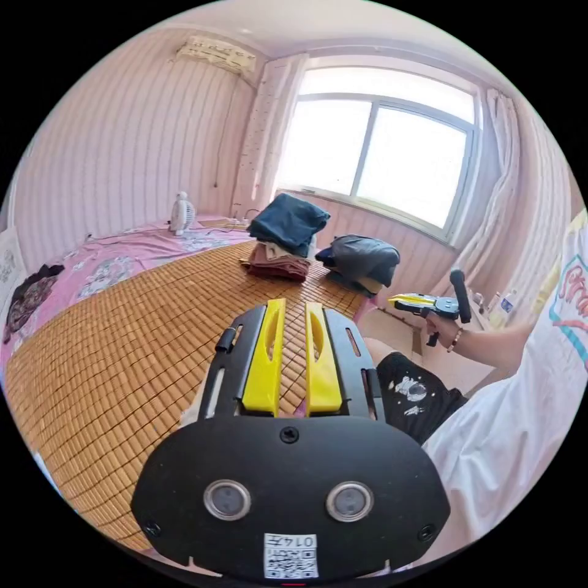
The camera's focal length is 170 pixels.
### I'd like to know how much farther point (384, 234) is than point (209, 263) from where the camera is. Roughly is fine.
0.58m.

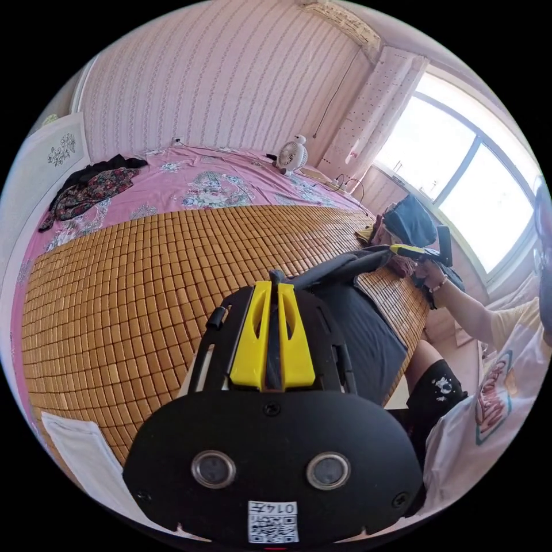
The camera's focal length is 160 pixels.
### I'd like to know how much farther point (219, 167) is than point (391, 221) from where the camera is. Roughly is fine.
0.19m.

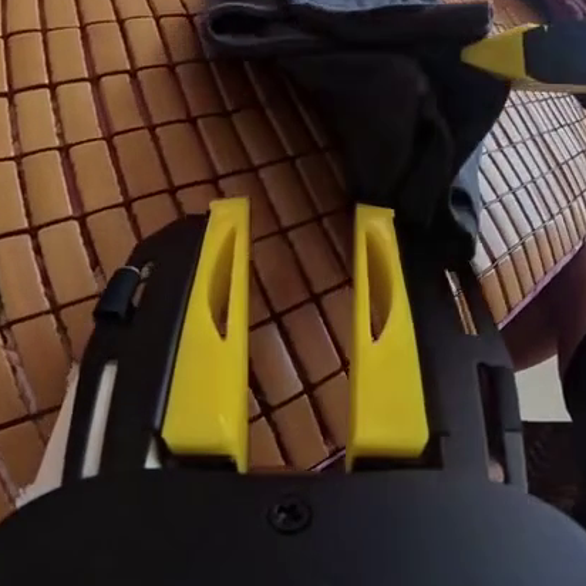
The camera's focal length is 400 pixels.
### I'd like to know how much farther point (491, 145) is than point (477, 524) from where the camera is. Roughly is fine.
0.23m.

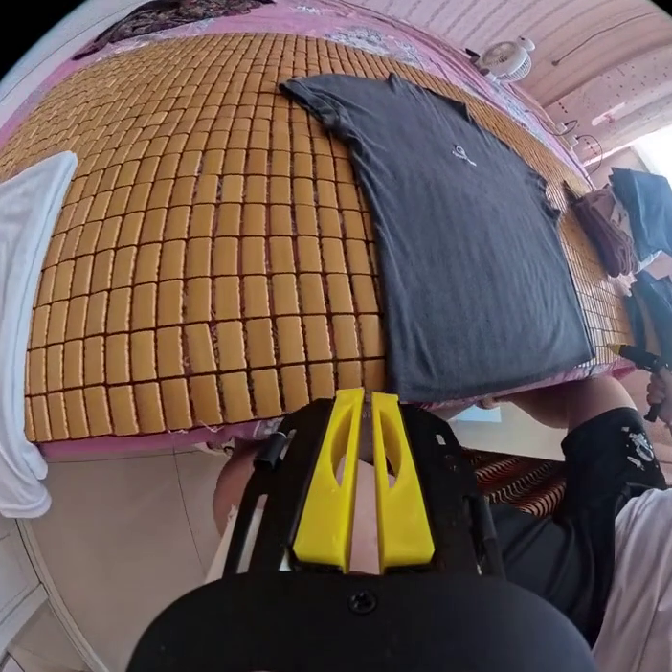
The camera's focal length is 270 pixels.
### I'd like to know how much farther point (411, 158) is than point (340, 342) from where the camera is. Roughly is fine.
0.10m.

